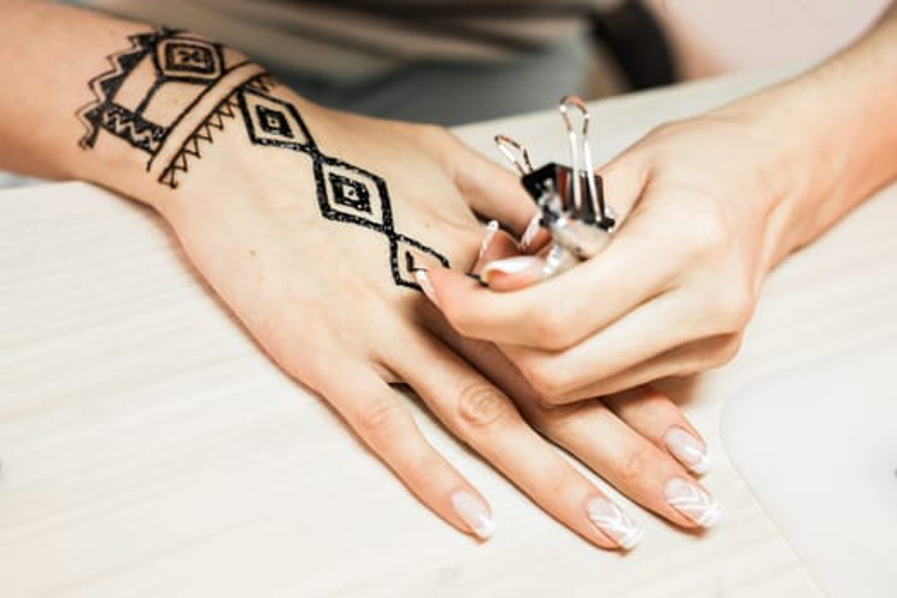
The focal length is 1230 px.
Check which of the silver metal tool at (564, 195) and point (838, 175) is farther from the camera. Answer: Point (838, 175).
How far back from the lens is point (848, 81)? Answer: Approx. 41.2cm.
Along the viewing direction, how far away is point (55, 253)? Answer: Approx. 39.1cm.
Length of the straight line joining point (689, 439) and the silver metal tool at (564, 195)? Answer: Approx. 8.7cm.
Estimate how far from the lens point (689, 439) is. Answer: Approx. 33.9cm.
